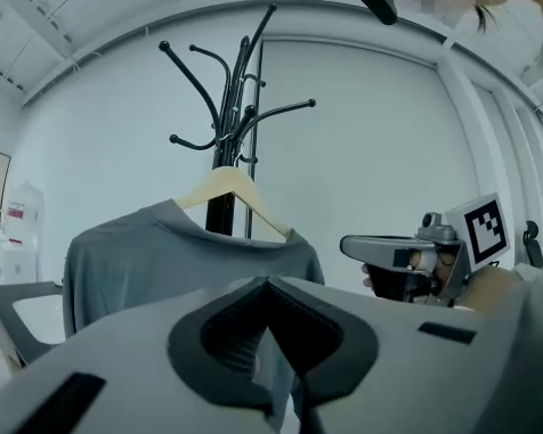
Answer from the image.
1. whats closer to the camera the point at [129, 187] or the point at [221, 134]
Looks like the point at [221, 134].
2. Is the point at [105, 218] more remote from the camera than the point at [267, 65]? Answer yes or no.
no
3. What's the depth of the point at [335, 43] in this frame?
It's 910 mm away.
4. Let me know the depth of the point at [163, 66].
Close to 760 mm.
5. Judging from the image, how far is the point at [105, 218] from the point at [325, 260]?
Around 1142 mm, point to point.
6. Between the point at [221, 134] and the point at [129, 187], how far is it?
About 684 mm.
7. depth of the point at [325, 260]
Looks like 814 mm.
